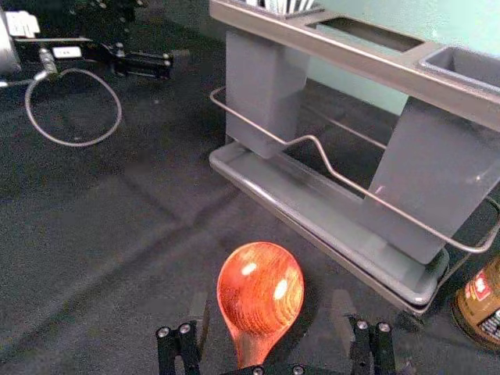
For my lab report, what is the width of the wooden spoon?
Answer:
roughly 57 mm
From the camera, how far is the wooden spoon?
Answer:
I'd say 216 mm.
